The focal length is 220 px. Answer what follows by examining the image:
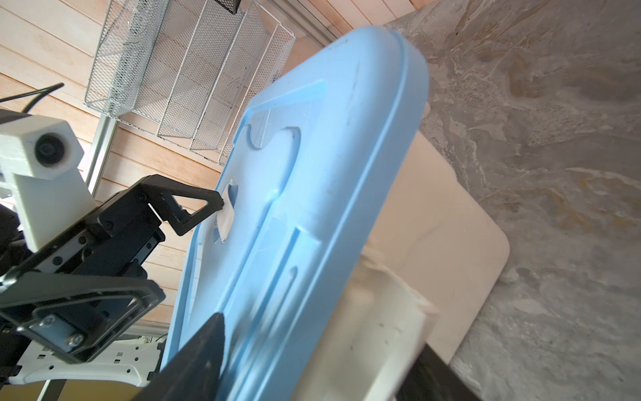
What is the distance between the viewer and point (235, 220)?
0.16m

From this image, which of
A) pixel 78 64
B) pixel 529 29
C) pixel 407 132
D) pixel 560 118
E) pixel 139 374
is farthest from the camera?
pixel 78 64

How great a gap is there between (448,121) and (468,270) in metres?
0.17

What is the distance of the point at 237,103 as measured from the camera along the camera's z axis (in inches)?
23.42

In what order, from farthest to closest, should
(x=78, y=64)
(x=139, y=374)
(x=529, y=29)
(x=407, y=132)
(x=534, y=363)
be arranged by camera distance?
1. (x=78, y=64)
2. (x=139, y=374)
3. (x=529, y=29)
4. (x=534, y=363)
5. (x=407, y=132)

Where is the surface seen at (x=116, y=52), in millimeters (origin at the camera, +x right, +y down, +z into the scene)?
(-356, -255, 422)

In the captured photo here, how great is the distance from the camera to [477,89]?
0.23 m

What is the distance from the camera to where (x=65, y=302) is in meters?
0.13

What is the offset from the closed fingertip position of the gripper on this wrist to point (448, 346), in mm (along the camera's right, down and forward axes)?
(104, 50, 66)

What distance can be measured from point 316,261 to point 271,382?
3.7 centimetres

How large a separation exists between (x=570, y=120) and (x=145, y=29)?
0.66m

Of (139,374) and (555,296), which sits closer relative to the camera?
(555,296)

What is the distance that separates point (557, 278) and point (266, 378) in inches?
7.41

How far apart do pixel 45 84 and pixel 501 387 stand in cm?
87.3

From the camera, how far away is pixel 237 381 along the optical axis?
2.91 inches

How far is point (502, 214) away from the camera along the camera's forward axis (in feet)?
0.58

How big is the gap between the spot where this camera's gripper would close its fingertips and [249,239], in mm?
45

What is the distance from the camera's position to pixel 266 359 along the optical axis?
0.07m

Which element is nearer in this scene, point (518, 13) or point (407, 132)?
point (407, 132)

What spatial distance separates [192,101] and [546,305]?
66.3cm

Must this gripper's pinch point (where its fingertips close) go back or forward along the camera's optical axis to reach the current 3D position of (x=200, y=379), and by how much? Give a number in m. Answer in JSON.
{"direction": "back", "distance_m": 0.031}

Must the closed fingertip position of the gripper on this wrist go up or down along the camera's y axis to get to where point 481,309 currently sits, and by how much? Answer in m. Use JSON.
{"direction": "down", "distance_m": 0.029}

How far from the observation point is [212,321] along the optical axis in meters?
0.08

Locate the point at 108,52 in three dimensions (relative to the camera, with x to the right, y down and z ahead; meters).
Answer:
(-0.359, -0.247, 0.409)

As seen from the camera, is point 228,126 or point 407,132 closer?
point 407,132

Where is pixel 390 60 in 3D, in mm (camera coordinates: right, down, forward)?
(24, -36, 63)

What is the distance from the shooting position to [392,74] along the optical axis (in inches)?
2.44
